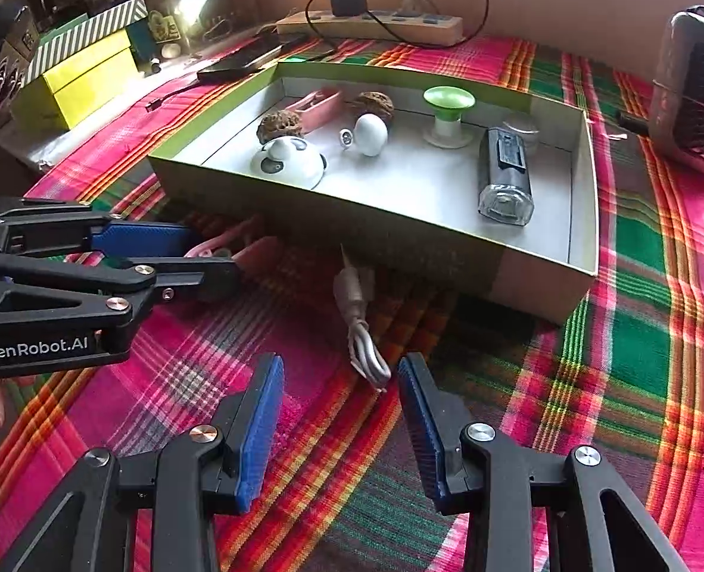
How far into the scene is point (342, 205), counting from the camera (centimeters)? 14.6 centimeters
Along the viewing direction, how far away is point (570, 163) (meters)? 0.203 meters
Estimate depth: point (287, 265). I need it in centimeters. 17.5 centimeters
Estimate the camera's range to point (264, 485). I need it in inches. 4.5 inches
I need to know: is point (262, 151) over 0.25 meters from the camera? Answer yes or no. no
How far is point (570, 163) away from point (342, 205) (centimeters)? 16.8 centimeters
